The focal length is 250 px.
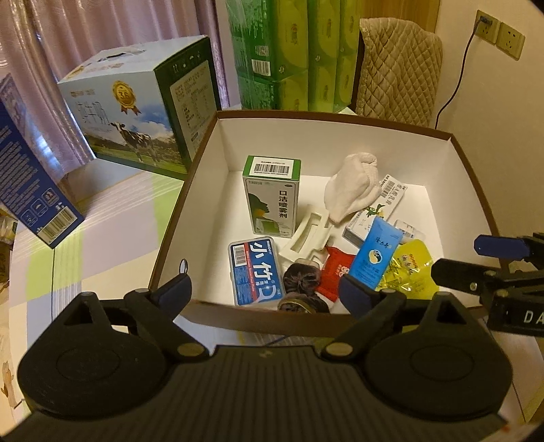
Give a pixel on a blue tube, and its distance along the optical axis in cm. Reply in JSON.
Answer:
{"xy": [374, 258], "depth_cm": 28.1}

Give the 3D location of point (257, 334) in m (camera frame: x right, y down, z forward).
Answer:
(-0.009, 0.133, 0.265)

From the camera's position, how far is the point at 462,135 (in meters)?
0.64

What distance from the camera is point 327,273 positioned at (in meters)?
0.28

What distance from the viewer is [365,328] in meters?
0.07

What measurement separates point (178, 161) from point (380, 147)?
296mm

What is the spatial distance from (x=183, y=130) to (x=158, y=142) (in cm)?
4.4

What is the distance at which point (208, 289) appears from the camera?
0.978 feet

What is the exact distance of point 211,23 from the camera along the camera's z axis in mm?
940

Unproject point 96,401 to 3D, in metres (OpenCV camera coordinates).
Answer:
(-0.037, 0.040, 0.034)

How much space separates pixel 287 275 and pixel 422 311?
0.20m

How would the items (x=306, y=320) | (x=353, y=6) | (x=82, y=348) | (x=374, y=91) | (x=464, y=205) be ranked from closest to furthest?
(x=82, y=348) → (x=306, y=320) → (x=464, y=205) → (x=353, y=6) → (x=374, y=91)

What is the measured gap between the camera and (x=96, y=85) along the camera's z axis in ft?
0.91

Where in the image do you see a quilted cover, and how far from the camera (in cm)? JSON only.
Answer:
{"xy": [398, 68], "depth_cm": 52.2}

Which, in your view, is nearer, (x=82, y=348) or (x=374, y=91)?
(x=82, y=348)

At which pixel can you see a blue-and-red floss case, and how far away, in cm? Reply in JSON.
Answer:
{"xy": [257, 272], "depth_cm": 27.4}

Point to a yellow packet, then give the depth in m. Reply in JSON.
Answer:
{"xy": [408, 272], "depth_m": 0.271}

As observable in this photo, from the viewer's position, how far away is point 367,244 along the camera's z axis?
288mm

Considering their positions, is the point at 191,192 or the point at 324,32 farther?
the point at 324,32

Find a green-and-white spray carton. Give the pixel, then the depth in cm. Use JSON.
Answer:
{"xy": [272, 197], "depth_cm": 26.6}

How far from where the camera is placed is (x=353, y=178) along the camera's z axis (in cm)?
30.3

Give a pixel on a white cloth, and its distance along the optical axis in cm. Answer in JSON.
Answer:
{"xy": [354, 190], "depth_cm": 30.3}

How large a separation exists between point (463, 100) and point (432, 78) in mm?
129
